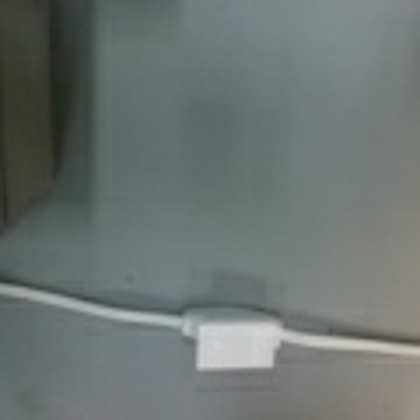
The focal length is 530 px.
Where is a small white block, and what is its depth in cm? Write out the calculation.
Pixel: (236, 344)
Endpoints: (190, 339), (278, 339)
Apparent size = 278 − 190 = 88 px
True size ≈ 4.9 cm
Distance from the camera = focal length × true size ÷ apparent size = 530 × 4.9 ÷ 88 = 29.5 cm
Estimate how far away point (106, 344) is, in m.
0.33
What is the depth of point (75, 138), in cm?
28.8
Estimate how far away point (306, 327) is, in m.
0.32
